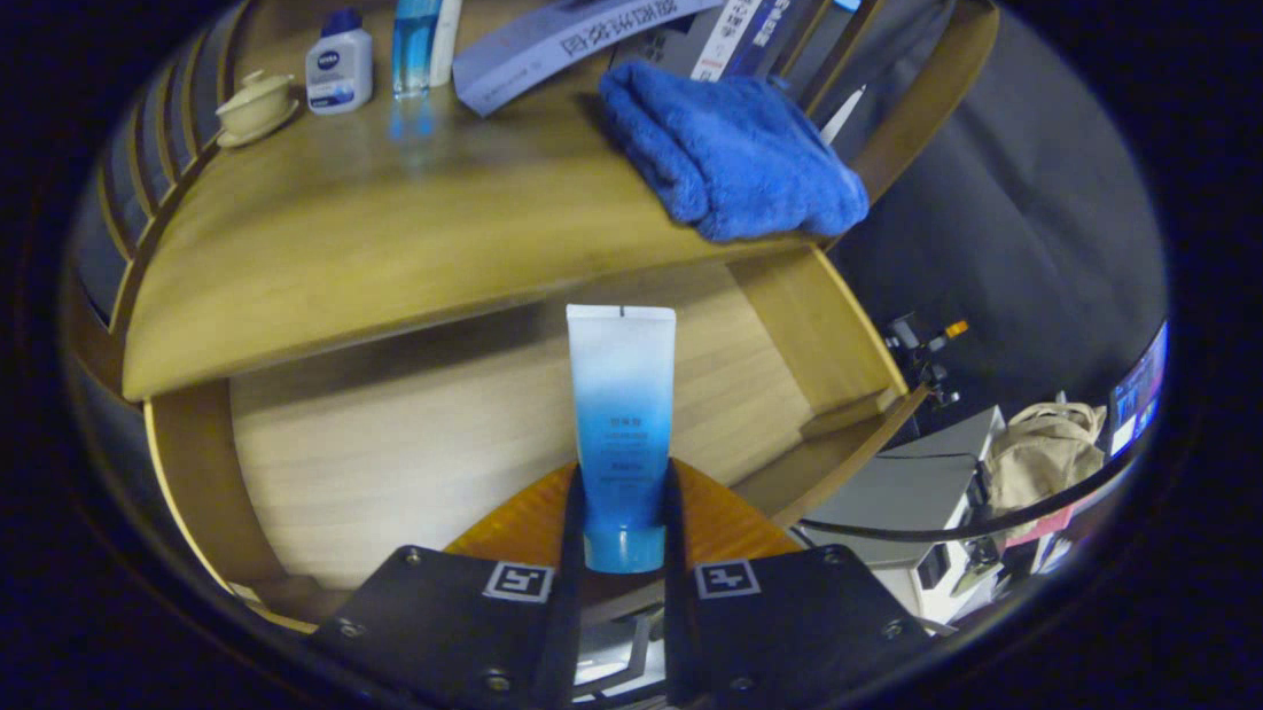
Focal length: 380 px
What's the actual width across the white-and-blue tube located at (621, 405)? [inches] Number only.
1.3
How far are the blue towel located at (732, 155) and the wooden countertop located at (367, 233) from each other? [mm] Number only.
205
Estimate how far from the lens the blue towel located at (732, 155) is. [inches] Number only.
7.3
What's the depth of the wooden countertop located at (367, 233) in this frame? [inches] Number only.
6.1
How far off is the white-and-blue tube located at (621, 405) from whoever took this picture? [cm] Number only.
12.1
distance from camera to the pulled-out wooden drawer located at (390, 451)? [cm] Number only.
20.6
